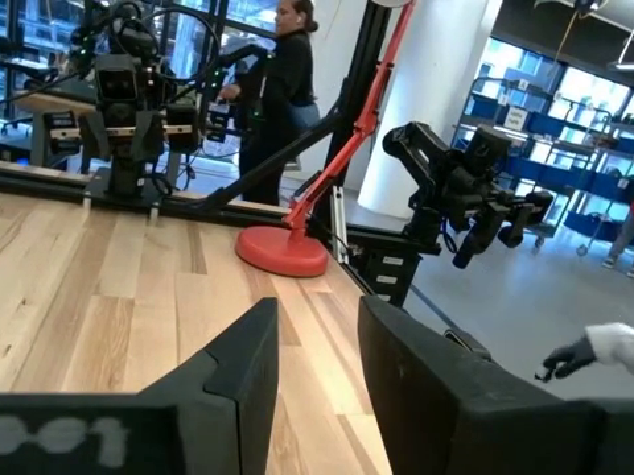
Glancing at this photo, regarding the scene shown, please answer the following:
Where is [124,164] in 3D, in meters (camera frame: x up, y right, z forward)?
(0.121, -0.318, 0.683)

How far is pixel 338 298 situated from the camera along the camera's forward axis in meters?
0.602

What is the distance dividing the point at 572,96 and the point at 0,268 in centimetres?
568.1

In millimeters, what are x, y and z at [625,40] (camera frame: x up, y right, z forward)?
(2155, 3352, 4929)

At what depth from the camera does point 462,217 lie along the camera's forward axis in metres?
0.852

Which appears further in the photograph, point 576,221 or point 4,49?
point 576,221

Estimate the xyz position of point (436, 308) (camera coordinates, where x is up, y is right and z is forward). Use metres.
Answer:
(-0.471, 0.785, 2.901)

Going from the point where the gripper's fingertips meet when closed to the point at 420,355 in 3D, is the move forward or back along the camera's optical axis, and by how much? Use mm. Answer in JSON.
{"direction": "back", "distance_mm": 36}

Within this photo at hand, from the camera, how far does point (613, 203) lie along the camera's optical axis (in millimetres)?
4742

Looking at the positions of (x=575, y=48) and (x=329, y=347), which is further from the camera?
(x=575, y=48)

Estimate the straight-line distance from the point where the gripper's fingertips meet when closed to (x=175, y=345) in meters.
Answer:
0.331

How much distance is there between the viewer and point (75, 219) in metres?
0.612

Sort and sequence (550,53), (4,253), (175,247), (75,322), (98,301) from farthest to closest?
(550,53)
(175,247)
(4,253)
(98,301)
(75,322)

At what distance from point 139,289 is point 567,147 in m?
5.350

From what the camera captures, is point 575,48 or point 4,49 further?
point 575,48

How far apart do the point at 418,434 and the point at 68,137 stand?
56.9cm

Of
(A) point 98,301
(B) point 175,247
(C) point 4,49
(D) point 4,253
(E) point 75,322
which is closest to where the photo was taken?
(E) point 75,322

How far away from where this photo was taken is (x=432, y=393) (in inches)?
2.67

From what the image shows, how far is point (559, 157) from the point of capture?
15.911 ft

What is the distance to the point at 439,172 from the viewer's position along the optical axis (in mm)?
877

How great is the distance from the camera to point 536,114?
185.17 inches

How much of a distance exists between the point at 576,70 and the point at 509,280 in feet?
8.738

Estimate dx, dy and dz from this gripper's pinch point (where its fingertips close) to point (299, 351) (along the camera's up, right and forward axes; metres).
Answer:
(-0.100, -0.021, 0.338)

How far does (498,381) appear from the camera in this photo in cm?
6.6

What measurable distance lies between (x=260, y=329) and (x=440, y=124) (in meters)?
4.260

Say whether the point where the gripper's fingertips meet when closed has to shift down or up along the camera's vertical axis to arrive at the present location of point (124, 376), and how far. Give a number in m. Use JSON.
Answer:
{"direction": "down", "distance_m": 0.095}

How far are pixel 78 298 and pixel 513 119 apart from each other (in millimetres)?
5011
